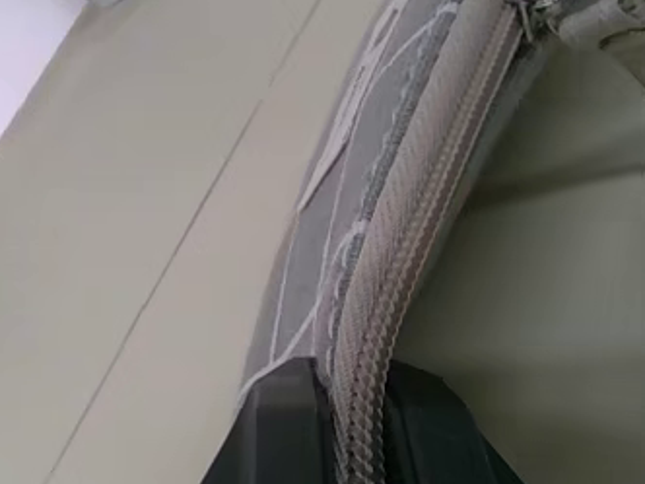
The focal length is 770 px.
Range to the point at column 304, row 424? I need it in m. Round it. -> 0.07 m
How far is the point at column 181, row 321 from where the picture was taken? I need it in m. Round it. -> 0.28 m
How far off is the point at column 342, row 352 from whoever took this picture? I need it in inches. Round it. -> 3 in
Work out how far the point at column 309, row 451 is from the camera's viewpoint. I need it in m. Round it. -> 0.07 m
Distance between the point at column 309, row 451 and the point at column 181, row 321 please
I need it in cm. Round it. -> 22 cm
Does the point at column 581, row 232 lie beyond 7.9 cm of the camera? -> Yes
